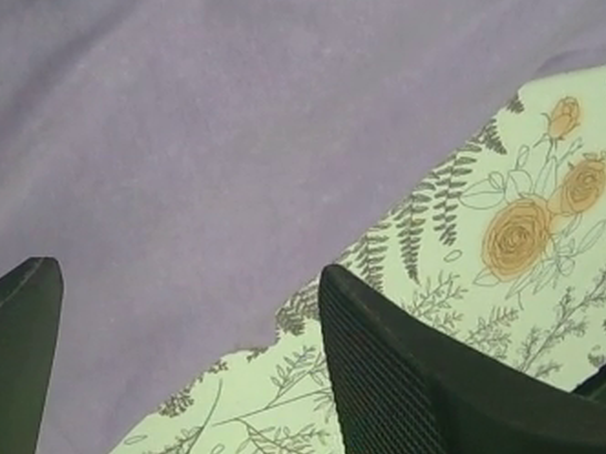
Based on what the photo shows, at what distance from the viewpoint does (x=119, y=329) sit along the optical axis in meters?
0.260

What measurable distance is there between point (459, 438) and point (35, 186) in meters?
0.184

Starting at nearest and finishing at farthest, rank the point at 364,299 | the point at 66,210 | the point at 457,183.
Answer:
the point at 364,299, the point at 66,210, the point at 457,183

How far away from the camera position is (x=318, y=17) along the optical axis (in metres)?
0.248

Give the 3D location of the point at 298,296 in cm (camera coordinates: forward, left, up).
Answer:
(29.6, 0.2, -2.8)

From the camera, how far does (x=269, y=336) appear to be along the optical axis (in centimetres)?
29.6

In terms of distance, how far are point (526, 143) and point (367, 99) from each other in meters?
0.088

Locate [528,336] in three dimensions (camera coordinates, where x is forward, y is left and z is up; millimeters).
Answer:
(376, -109, -53)

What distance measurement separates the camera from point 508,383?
0.296 ft

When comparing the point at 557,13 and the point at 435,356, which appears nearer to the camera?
the point at 435,356

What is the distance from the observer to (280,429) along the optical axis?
0.318 meters

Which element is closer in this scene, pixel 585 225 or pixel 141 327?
pixel 141 327

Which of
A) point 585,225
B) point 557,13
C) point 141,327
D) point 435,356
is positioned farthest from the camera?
point 585,225

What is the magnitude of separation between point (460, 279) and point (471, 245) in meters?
0.017

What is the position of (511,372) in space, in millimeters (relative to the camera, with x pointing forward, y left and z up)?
(95, -26, -18)

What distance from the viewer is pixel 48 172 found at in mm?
225

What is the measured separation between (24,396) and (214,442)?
193 mm

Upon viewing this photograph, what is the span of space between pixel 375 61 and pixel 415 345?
0.606 ft

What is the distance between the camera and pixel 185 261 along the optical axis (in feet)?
0.864

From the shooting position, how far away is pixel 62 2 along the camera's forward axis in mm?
209

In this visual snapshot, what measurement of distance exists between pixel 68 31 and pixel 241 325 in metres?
0.133

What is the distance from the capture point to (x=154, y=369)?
27.4 cm

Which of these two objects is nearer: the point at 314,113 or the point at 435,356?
the point at 435,356
